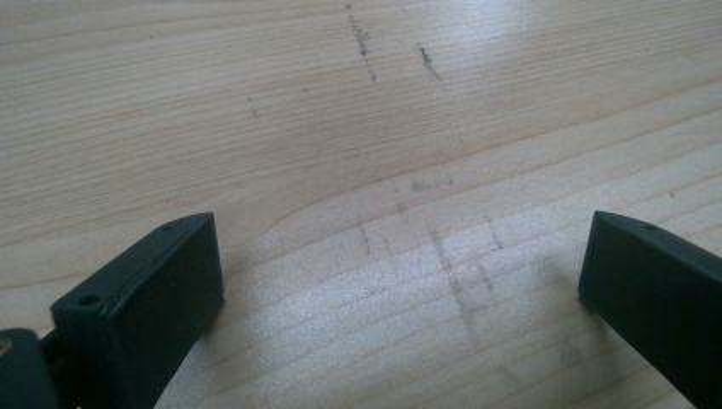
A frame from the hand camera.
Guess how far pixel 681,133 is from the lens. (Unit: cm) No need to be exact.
12
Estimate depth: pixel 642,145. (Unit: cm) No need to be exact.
12
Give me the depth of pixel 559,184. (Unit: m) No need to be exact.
0.11
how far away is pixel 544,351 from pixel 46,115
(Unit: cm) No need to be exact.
17
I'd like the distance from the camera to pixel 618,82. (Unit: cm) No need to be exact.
13
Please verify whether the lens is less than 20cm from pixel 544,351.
yep
